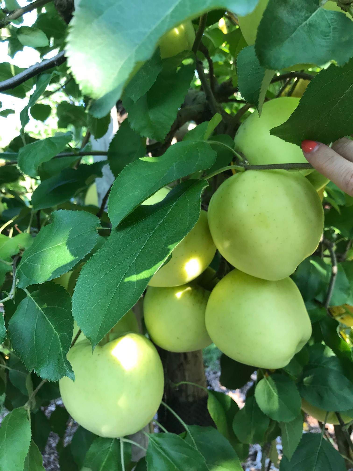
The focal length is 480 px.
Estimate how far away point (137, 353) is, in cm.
39.5
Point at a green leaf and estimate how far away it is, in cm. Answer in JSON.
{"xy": [133, 259], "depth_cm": 27.5}
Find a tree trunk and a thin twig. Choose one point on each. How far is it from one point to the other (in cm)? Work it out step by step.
Tree trunk: pixel (184, 393), depth ≈ 60.0 cm
Thin twig: pixel (333, 272), depth ≈ 49.6 cm
Gap across the image ≈ 21.8 cm
Depth gap = 60.0 − 49.6 = 10.4 cm
Distance = √(gap across the image² + depth gap²) = √(21.8² + 10.4²) = 24.2 cm
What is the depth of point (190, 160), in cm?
28.8
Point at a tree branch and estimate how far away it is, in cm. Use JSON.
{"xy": [199, 33], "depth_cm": 38.3}
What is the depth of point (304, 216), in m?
0.330
